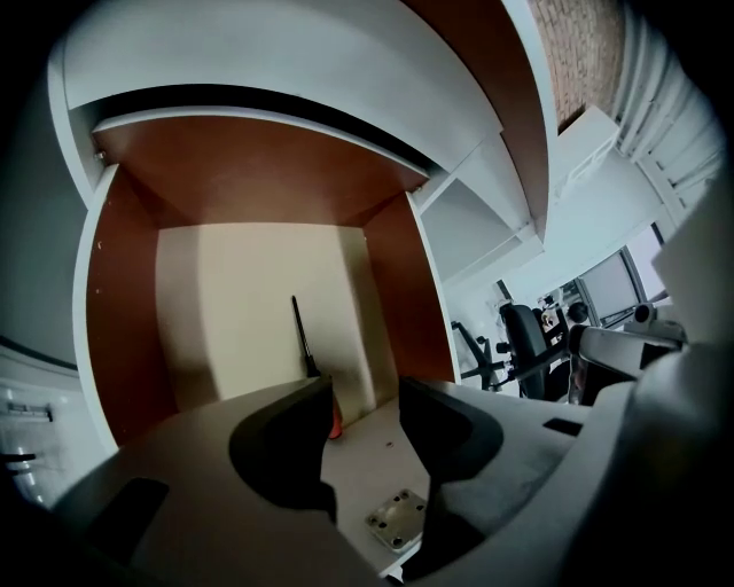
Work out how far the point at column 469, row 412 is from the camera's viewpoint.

~5.0 centimetres

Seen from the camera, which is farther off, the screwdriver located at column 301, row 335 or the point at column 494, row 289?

the point at column 494, row 289

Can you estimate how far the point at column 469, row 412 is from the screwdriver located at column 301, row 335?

~19.9 centimetres

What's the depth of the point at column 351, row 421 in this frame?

~21.1 centimetres

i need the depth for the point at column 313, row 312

~22.5 centimetres

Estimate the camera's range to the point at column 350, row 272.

~26.3 centimetres

